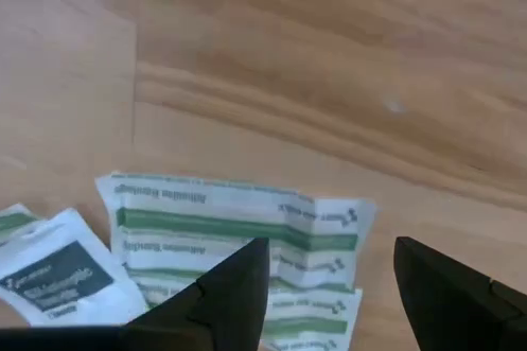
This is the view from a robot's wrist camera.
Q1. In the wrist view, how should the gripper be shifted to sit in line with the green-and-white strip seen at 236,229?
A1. 34mm to the left, 0mm up.

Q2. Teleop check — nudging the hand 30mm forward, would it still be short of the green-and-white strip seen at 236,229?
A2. No.

